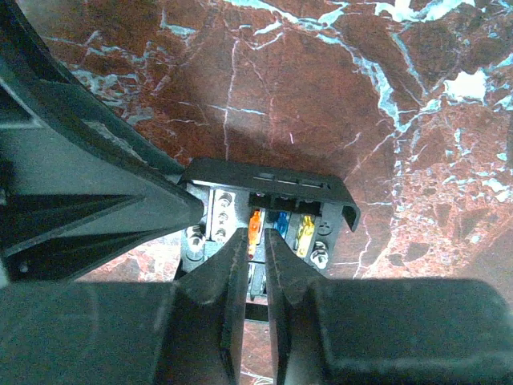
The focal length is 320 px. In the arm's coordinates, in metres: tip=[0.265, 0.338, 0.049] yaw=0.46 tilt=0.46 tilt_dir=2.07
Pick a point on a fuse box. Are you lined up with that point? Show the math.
Fuse box: at (264, 172)
Where the gripper would land: (247, 222)
Gap right in the picture: about 0.009 m
Gap up in the picture: about 0.022 m
Picture right, in the arm's axes = (cos(yaw), sin(yaw)) = (cos(0.46), sin(0.46)) = (0.896, 0.444)
Picture up, in the arm's axes = (-sin(yaw), cos(yaw)) = (-0.444, 0.896)
Move = gap right * picture right + gap up * picture up = 0.009 * (0.896, 0.444) + 0.022 * (-0.444, 0.896) = (-0.002, 0.024) m
New position = tip + move = (0.265, 0.338) + (-0.002, 0.024) = (0.263, 0.362) m
Length of the move = sqrt((-0.002)^2 + 0.024^2) = 0.024 m
Lined up (within 0.02 m)? 0.024 >= 0.02, so no
